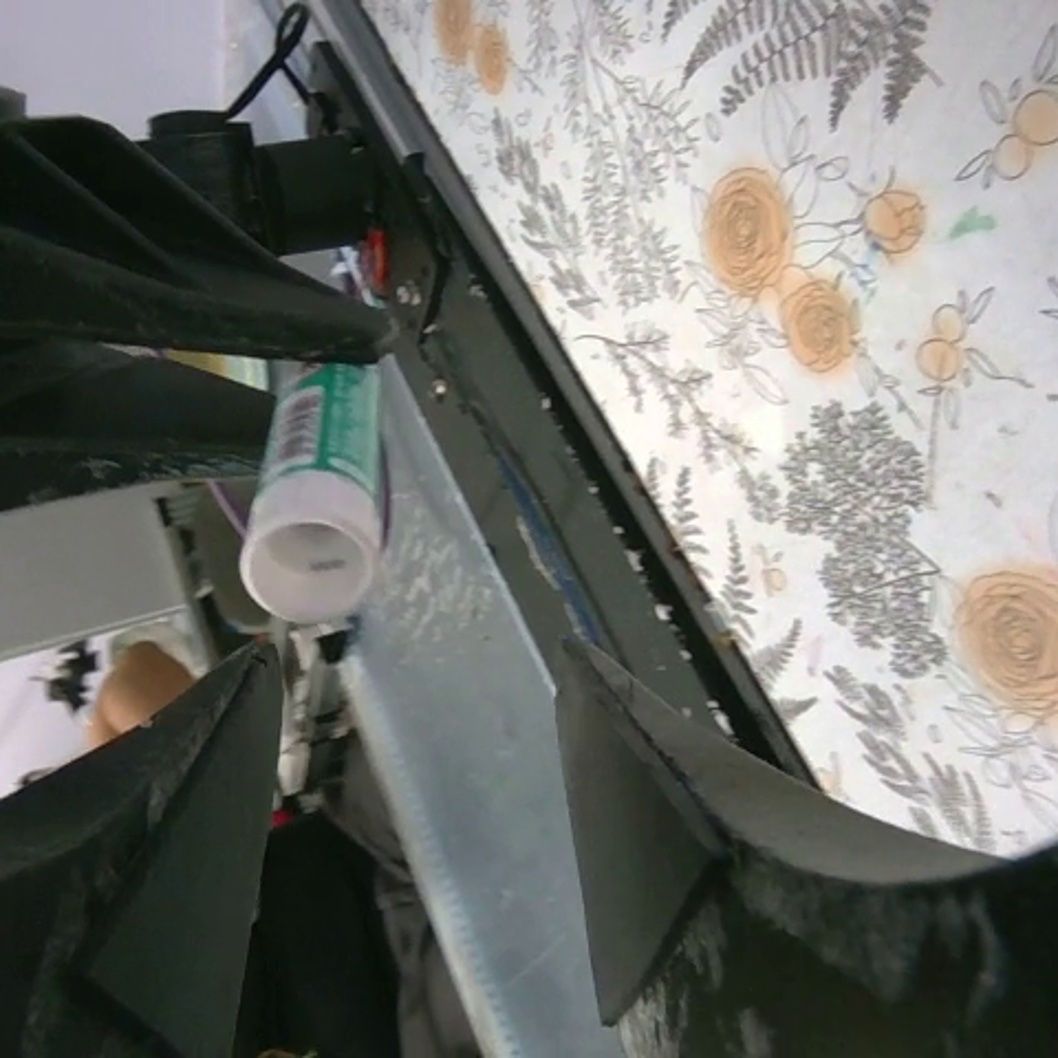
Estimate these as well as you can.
Hey, how wide's the glue stick?
1.8 cm
